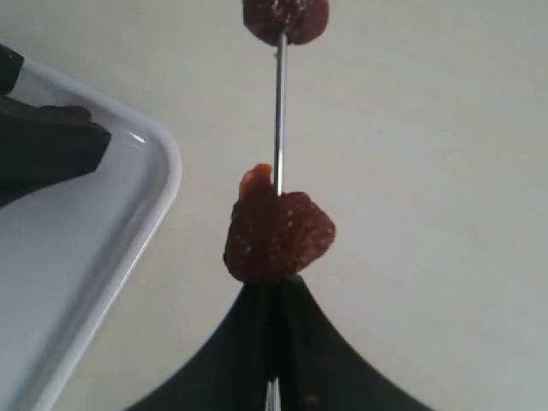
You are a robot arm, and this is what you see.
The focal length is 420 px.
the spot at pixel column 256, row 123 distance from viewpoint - 21 centimetres.
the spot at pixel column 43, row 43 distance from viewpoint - 23 centimetres.
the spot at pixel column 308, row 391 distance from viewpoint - 7 centimetres.
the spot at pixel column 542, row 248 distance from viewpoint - 19 centimetres.
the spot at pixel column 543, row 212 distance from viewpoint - 19 centimetres.
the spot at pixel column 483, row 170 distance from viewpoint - 20 centimetres.
